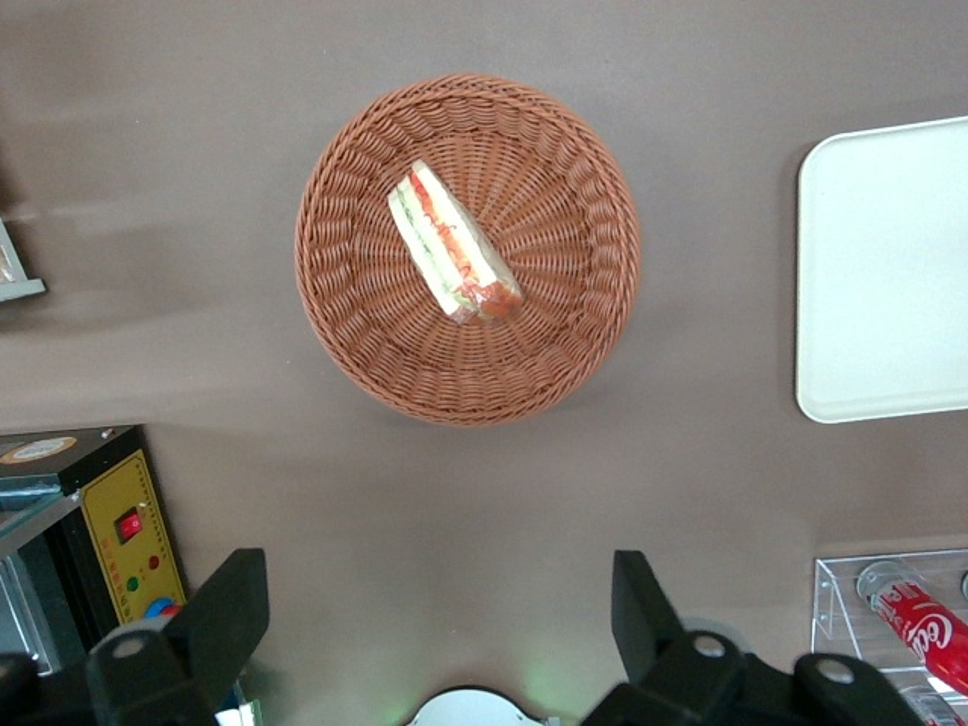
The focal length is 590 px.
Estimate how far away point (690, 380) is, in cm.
57.1
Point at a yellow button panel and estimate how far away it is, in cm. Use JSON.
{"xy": [121, 530], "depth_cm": 56.4}
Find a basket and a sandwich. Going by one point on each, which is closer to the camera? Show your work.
Basket: at (577, 301), depth ≈ 53.8 cm
Sandwich: at (451, 242), depth ≈ 44.5 cm
Depths: 44.5 < 53.8
Closer: sandwich
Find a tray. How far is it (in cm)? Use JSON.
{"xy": [887, 274], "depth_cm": 53.4}
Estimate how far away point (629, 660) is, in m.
0.128
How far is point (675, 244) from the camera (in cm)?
53.5
